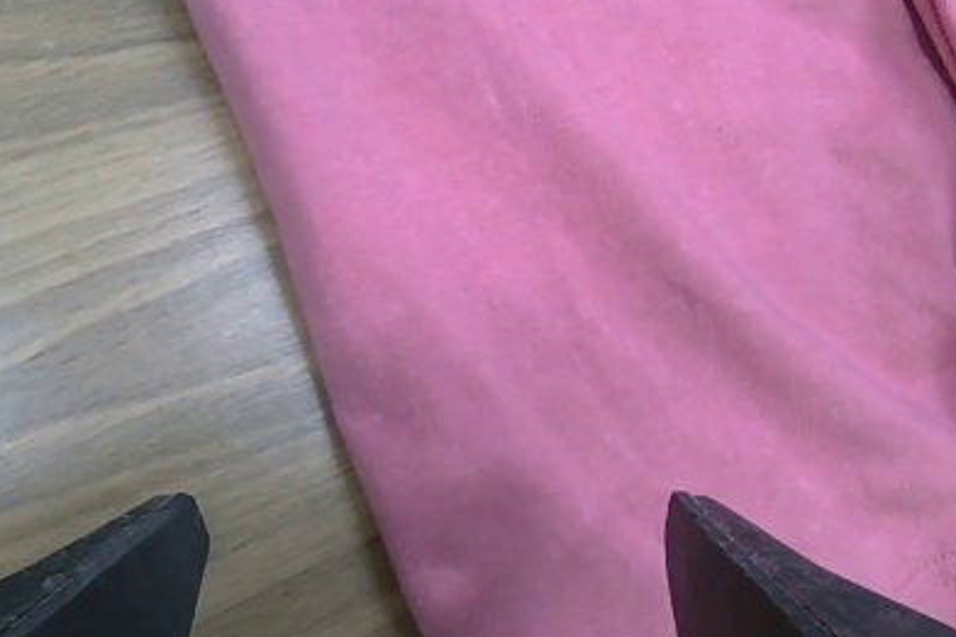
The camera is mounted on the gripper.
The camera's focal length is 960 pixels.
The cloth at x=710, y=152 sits 10.1 centimetres from the gripper's fingertips.
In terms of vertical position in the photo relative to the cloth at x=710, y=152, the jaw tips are further down.
